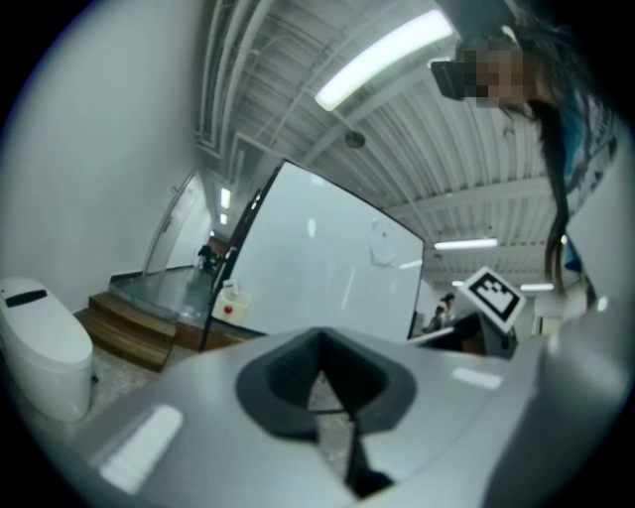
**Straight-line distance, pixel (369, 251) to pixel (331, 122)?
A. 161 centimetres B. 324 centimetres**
A.

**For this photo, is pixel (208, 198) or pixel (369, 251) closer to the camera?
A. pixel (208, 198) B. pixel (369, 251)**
B.

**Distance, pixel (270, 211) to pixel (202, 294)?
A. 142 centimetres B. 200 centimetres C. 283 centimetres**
C.

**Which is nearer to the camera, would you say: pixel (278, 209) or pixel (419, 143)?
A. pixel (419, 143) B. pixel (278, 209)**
B.

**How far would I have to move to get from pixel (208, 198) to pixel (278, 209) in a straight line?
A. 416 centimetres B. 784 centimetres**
A.

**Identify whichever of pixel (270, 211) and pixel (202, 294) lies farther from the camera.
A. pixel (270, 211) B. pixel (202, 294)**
B.

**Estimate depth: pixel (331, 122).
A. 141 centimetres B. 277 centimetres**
A.

